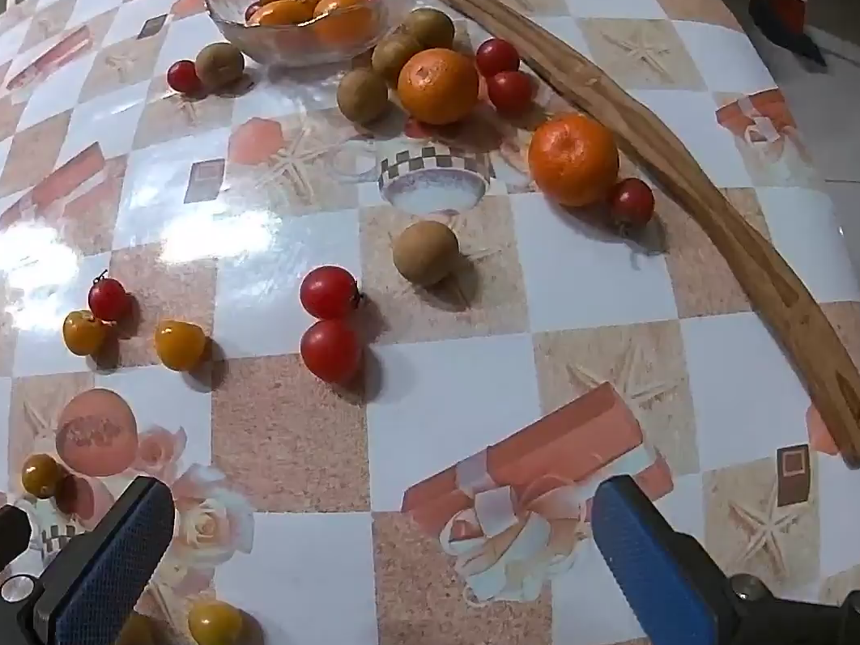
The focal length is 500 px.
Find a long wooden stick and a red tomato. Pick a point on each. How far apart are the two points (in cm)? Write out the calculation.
Long wooden stick: at (772, 286), depth ~ 16.5 cm
Red tomato: at (332, 347), depth ~ 18.2 cm
Difference in the image plane ~ 18.9 cm
Depth difference = 18.2 - 16.5 = 1.7 cm
Distance = sqrt(difference in the image plane**2 + depth difference**2) = sqrt(18.9**2 + 1.7**2) = 19.0 cm
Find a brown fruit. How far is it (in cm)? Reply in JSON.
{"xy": [363, 95], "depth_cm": 21.1}
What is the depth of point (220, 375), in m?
0.202
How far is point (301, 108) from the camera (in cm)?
23.6
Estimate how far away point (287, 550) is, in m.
0.179
